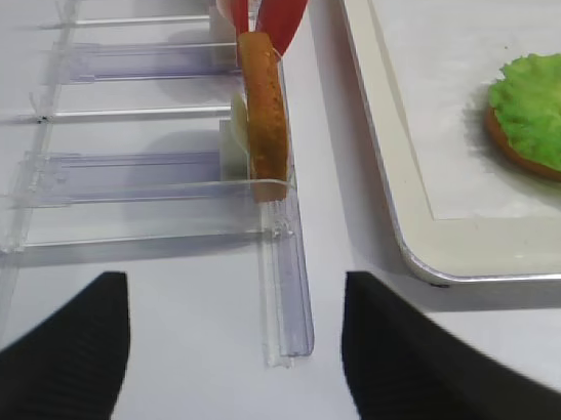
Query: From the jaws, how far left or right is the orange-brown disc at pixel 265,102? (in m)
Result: right by 0.015 metres
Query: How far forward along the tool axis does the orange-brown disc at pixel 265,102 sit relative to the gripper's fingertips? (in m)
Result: 0.148 metres
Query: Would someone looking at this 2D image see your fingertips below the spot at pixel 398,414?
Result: no
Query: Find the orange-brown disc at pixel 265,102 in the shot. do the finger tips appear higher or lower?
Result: lower
